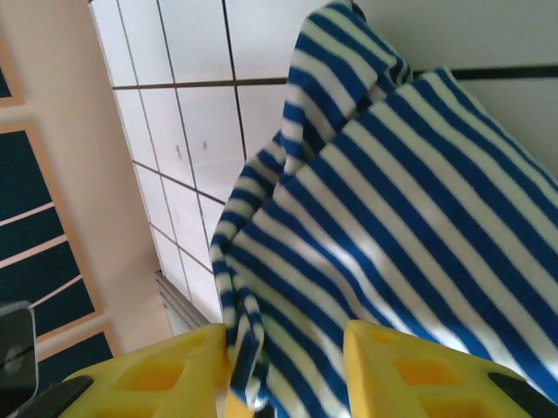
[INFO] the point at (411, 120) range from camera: 114 millimetres
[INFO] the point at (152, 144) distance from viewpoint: 405 millimetres
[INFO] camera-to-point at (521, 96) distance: 109 millimetres
